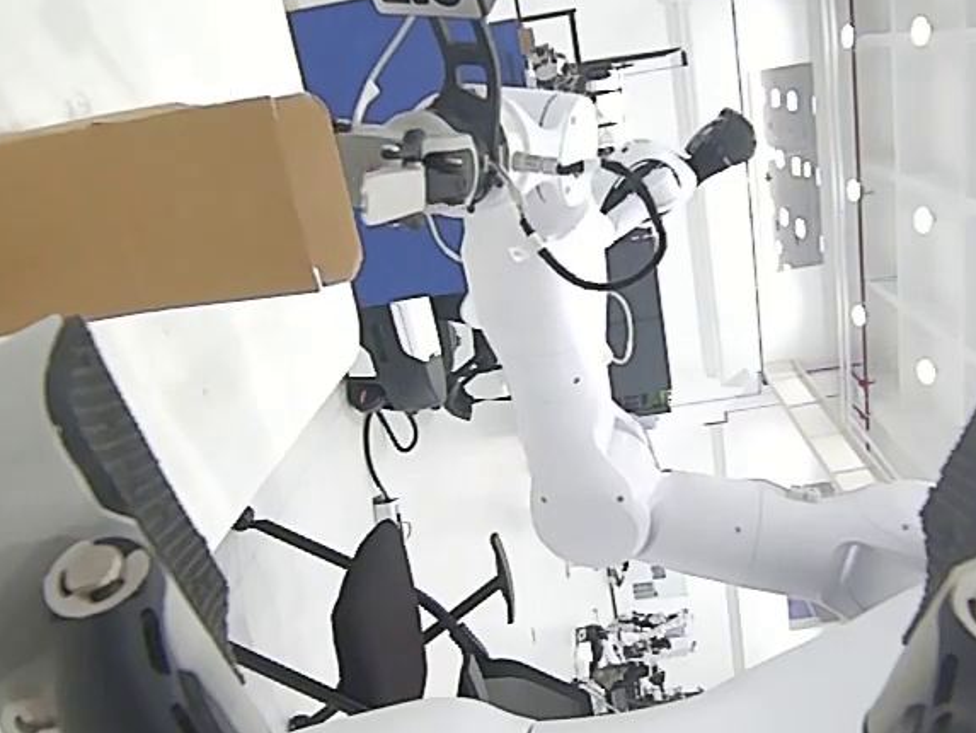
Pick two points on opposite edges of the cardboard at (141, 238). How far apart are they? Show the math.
Real size ≈ 8.3 cm
Opposite edges: (124, 113), (152, 309)
Size in the image = √((152 - 124)² + (309 - 113)²) = 198 px
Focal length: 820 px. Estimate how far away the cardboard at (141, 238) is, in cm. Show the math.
Distance from the camera = focal length · real size / size in the image = 820 · 8.3 / 198 = 34.4 cm
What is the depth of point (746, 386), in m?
6.696
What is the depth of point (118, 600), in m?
0.072
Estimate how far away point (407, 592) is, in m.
1.838
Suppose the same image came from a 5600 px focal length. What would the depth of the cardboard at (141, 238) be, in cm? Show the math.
Distance from the camera = focal length · real size / size in the image = 5600 · 8.3 / 198 = 234.7 cm
